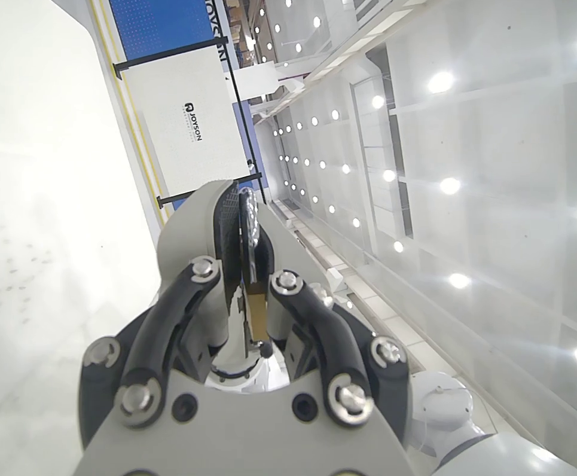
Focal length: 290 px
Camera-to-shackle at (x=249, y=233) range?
0.11 metres.
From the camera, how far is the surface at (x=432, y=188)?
4.78 metres.
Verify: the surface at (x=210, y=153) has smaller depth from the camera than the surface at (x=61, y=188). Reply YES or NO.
NO.
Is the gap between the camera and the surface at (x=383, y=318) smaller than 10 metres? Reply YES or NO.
YES.
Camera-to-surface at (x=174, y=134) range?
2.76 metres.
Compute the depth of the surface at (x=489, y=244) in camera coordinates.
4.24 metres.
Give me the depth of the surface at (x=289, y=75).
5.93 metres.
